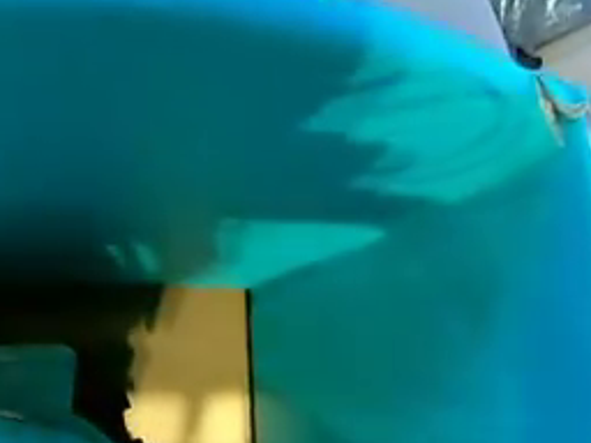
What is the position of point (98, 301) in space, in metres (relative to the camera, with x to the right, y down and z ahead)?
(-0.067, 0.026, 0.155)

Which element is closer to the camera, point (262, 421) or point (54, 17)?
point (54, 17)

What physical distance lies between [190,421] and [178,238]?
0.266 feet

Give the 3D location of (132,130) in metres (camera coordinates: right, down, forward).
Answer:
(-0.021, -0.013, 0.062)

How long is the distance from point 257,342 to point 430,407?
9.0 cm

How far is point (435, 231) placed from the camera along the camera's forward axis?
9.6cm

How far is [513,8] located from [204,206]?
1968 millimetres

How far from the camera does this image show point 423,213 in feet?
0.323

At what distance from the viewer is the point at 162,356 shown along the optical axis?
0.160m

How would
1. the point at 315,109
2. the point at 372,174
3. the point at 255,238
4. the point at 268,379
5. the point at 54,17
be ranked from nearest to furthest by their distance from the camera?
the point at 54,17 < the point at 315,109 < the point at 372,174 < the point at 255,238 < the point at 268,379

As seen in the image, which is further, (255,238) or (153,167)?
(255,238)

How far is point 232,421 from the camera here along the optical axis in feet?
0.544

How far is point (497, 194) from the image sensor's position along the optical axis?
3.19 inches

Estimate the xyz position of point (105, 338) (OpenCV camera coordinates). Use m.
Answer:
(-0.064, 0.039, 0.152)

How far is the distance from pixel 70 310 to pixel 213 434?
68mm

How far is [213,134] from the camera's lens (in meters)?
0.066

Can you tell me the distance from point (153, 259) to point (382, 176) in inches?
2.89

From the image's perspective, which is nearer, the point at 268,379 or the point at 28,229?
the point at 28,229

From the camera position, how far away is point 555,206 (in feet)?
0.231

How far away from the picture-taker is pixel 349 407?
0.118 m

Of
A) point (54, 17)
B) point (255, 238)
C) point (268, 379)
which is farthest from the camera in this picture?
point (268, 379)

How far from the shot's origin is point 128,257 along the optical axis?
12.5 centimetres

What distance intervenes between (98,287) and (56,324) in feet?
0.063
